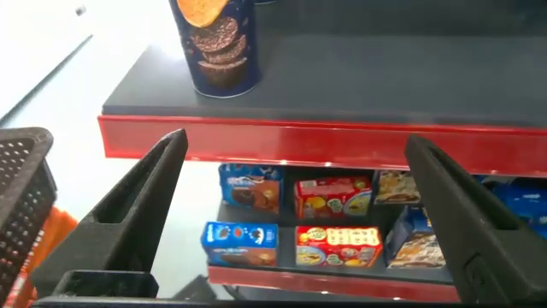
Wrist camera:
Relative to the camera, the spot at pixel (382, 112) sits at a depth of 229mm.
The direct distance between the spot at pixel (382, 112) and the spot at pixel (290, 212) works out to 412mm.
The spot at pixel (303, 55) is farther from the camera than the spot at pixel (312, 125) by 57mm.
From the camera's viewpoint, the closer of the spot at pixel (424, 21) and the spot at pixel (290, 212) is the spot at pixel (424, 21).
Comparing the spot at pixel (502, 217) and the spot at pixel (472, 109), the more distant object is the spot at pixel (472, 109).
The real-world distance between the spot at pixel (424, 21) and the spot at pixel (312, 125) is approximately 220mm.
